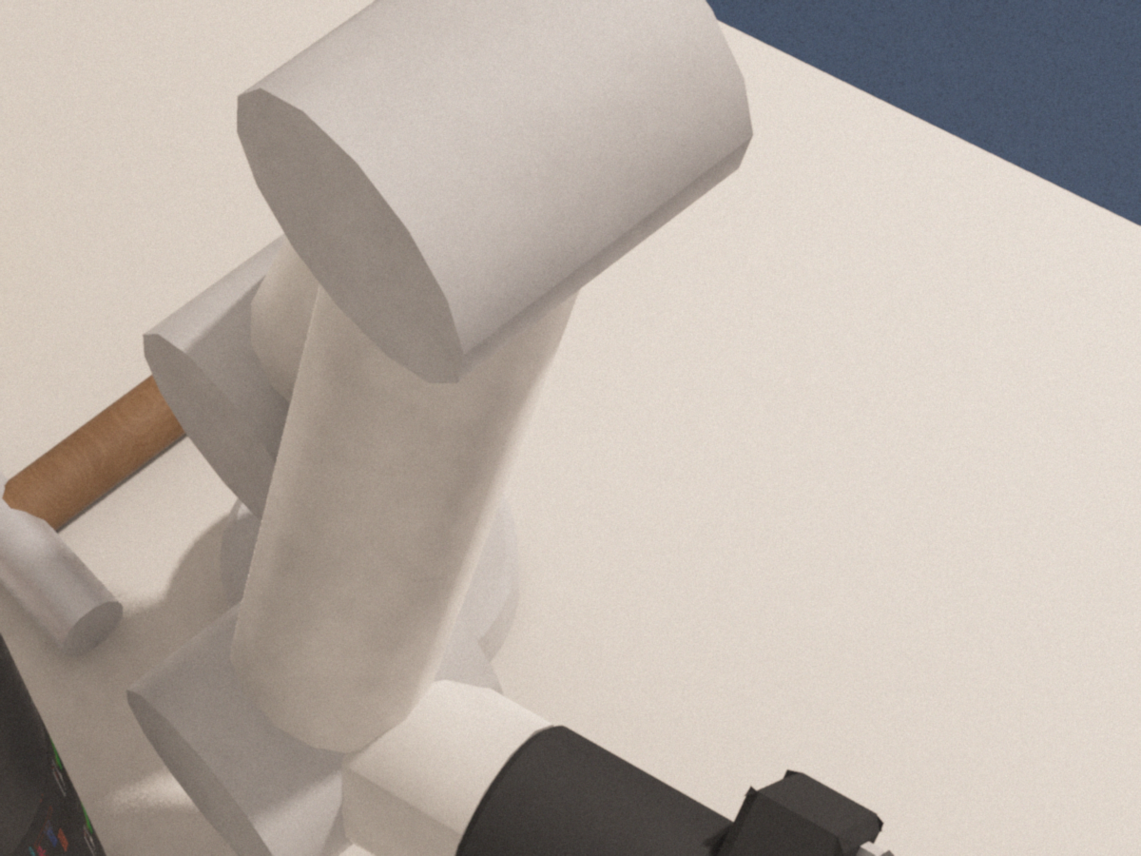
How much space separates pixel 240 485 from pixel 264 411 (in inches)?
2.46

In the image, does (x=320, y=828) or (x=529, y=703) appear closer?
(x=320, y=828)

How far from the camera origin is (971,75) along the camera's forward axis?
82.22 inches

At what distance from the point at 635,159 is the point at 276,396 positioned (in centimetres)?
22.7

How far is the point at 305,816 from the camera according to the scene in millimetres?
796

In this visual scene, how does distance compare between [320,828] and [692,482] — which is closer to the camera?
[320,828]

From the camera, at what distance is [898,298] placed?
103.7cm

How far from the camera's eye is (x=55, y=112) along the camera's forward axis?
108.6 centimetres

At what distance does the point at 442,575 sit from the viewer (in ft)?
2.383

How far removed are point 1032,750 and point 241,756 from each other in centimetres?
30.3

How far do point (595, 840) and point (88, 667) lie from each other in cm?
26.6

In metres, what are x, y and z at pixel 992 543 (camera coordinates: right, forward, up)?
(0.154, 0.985, -0.042)

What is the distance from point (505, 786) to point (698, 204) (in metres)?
0.343

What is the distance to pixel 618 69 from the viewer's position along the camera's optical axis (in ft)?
1.919

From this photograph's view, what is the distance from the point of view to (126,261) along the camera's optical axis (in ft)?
3.448

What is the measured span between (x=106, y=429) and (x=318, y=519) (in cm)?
29.8

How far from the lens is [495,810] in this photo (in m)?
0.781

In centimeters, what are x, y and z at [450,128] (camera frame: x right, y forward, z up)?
(-2.6, 57.2, 6.4)

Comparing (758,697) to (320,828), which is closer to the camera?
(320,828)

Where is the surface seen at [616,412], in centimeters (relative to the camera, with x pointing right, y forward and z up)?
(1.7, 101.4, 0.6)

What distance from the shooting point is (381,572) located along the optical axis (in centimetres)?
71.4
